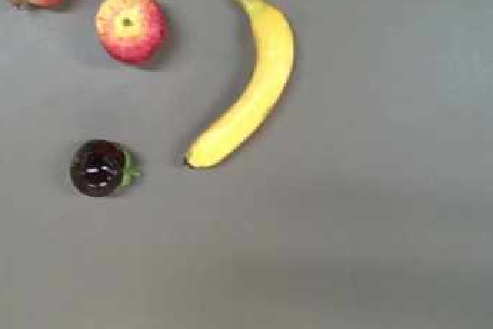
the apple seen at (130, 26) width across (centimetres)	6.9
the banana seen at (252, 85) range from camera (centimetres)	56.6
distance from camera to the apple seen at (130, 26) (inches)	21.0
